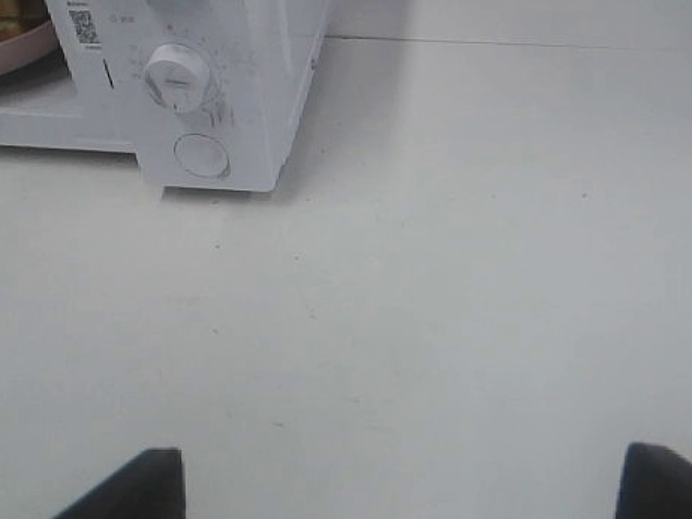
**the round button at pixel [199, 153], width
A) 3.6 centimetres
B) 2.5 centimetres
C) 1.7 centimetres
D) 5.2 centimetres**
A)

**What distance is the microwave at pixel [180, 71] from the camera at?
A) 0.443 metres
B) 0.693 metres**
A)

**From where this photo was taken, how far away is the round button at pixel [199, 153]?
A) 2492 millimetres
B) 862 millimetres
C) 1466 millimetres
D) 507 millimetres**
D)

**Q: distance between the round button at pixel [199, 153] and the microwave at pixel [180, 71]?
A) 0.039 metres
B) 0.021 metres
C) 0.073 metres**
C)

